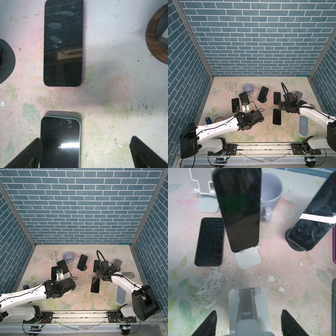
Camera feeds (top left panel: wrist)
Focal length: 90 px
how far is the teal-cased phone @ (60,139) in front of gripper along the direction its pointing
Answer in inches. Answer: Looks like 1.8 in.
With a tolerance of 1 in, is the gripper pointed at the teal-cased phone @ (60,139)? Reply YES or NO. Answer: NO
